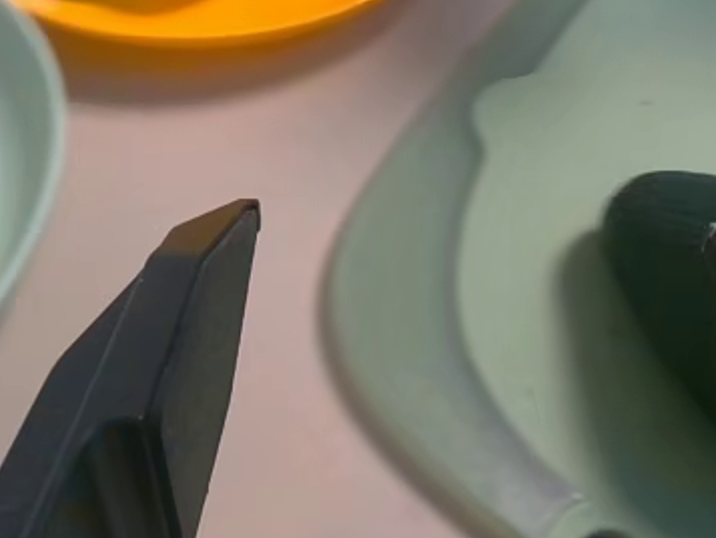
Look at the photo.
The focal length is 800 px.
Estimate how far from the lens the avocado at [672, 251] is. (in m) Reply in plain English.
Maybe 0.176 m.
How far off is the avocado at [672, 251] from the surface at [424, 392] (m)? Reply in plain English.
Looks like 0.069 m.
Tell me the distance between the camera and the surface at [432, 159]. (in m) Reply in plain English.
Roughly 0.238 m.
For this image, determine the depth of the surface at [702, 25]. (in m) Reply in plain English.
The depth is 0.271 m.
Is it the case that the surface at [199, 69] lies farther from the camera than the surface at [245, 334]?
yes
